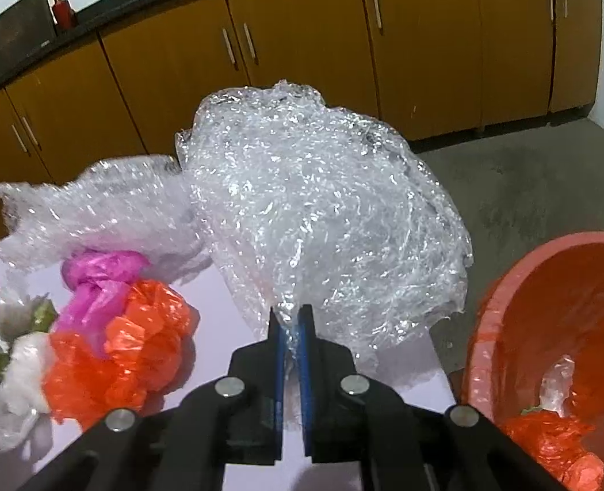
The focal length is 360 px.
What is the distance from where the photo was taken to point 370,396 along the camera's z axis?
75mm

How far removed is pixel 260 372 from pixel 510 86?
4.610 feet

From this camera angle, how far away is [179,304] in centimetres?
24.3

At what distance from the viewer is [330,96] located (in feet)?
3.337

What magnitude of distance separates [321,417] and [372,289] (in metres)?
0.058

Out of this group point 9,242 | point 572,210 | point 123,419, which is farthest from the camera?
point 572,210

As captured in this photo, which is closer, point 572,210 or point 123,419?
point 123,419

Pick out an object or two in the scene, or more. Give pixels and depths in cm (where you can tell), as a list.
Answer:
- orange bag [551, 448]
- table [224, 310]: 25.9 cm
- pink bag [100, 281]: 24.2 cm

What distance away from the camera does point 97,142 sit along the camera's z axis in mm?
962

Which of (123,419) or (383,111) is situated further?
(383,111)

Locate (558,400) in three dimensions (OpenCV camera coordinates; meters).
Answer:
(0.303, 0.185, 0.305)

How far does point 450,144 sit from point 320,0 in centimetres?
73.5

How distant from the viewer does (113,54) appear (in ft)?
2.612

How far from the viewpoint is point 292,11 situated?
0.824m

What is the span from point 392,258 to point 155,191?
219mm

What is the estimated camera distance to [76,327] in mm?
207

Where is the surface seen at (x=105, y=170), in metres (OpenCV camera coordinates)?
(-0.162, -0.061, 0.255)

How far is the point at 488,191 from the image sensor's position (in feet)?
3.363
